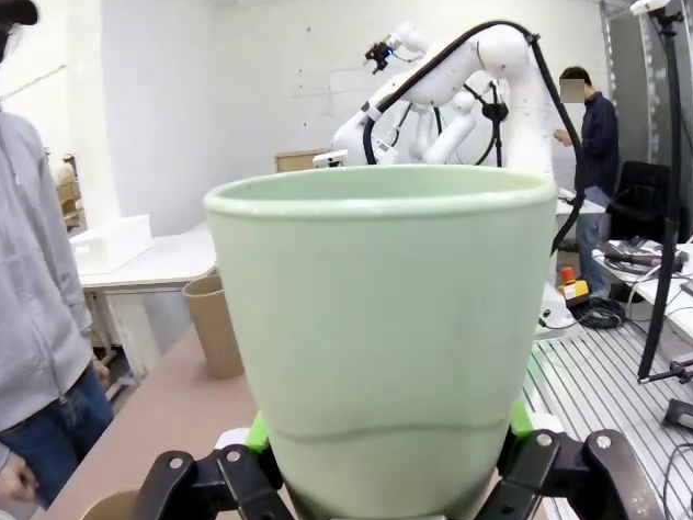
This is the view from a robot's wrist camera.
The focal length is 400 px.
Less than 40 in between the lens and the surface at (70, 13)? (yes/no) no
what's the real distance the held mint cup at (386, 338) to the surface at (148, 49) 104 in
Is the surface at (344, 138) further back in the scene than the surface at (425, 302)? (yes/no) yes
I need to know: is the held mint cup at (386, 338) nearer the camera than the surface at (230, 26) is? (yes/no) yes
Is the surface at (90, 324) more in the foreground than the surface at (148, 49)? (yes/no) yes
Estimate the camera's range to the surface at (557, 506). 18 in
